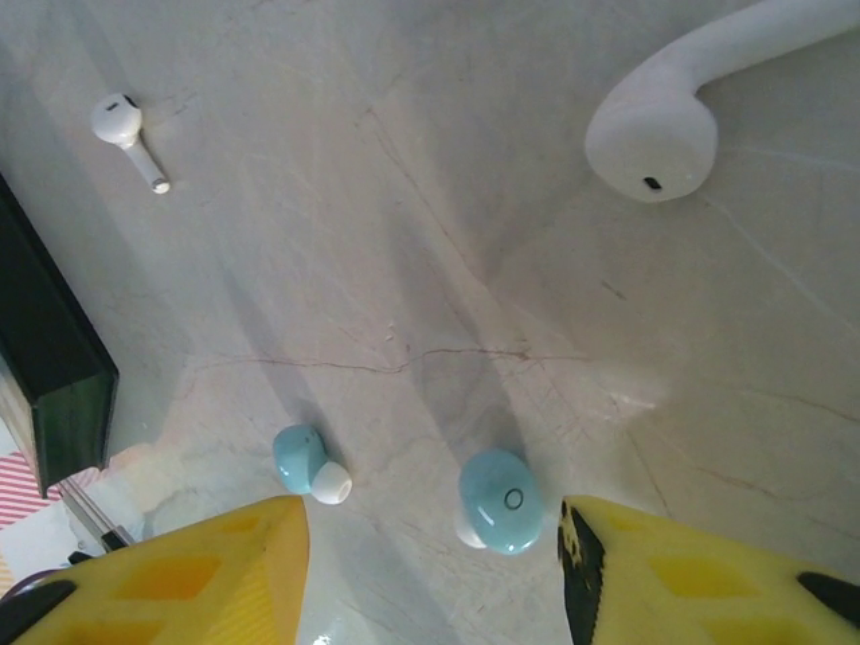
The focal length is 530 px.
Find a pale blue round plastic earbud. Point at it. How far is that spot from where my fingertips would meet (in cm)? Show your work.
Where the fingertips would meet: at (432, 523), depth: about 9.3 cm
Pale blue round plastic earbud: at (500, 500), depth: about 10.5 cm
Ahead = object depth - fingertip depth = 10.5 - 9.3 = 1.2 cm
Right of the fingertips: about 1.4 cm
Down from the fingertips: about 0.0 cm
Straight-line distance = sqrt(ahead^2 + right^2 + down^2) = sqrt(1.2^2 + 1.4^2 + 0.0^2) = 1.8 cm
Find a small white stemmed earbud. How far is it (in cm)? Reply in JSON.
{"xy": [124, 128], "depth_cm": 16.8}
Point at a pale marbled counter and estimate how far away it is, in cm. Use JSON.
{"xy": [403, 242], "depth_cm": 11.4}
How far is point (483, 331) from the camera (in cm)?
10.7
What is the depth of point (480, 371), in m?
0.112
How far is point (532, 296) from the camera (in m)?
0.097
